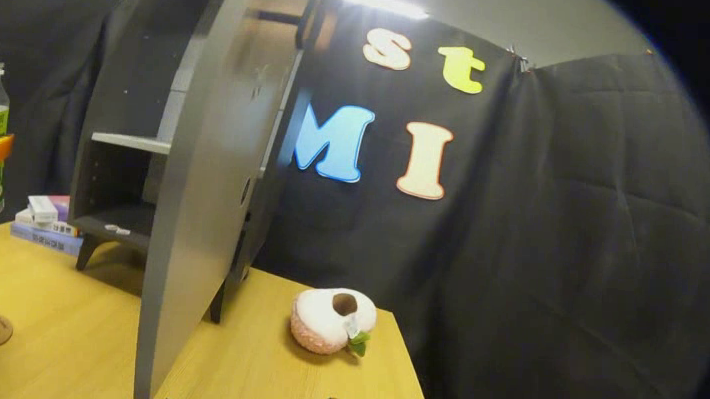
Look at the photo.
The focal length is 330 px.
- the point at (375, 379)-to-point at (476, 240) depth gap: 46.2 centimeters
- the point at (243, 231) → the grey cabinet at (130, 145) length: 27.4 centimeters
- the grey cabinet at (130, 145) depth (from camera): 45.6 centimeters
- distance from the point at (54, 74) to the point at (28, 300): 93.2 centimeters
